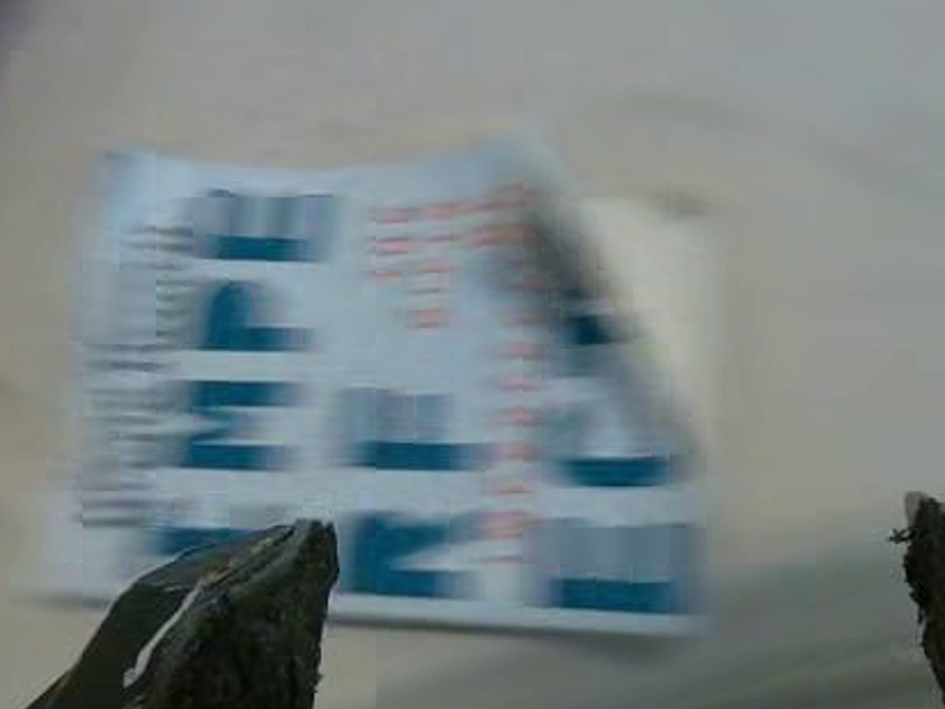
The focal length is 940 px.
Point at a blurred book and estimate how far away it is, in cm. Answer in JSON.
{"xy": [384, 398], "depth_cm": 27.0}
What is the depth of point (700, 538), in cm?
24.8
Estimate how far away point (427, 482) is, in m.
0.261
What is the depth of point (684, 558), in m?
0.244
